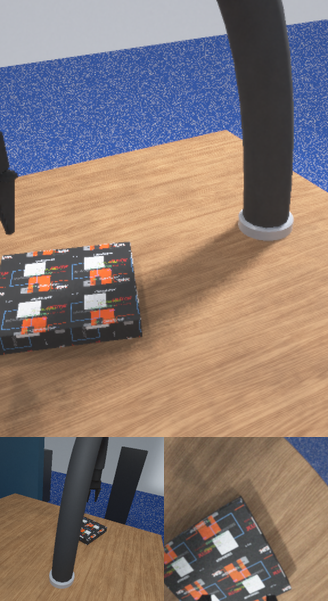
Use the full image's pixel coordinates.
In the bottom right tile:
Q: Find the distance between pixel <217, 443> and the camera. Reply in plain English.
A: From the lens, pixel <217, 443> is about 9.0 in away.
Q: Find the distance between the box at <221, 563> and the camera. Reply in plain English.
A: From the lens, the box at <221, 563> is about 9.5 in away.
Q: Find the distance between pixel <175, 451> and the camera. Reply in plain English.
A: From the lens, pixel <175, 451> is about 9.1 in away.
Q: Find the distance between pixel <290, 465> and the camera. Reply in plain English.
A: From the lens, pixel <290, 465> is about 9.3 in away.
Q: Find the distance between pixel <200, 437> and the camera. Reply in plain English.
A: From the lens, pixel <200, 437> is about 8.9 in away.
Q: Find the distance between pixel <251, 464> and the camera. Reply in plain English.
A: From the lens, pixel <251, 464> is about 9.3 in away.
